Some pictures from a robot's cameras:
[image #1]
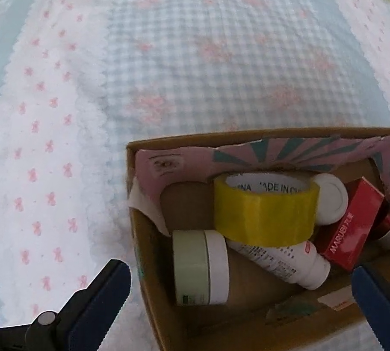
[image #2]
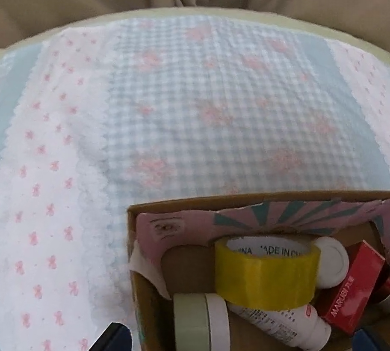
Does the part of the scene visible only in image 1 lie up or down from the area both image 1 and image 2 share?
down
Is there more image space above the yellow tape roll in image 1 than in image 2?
no
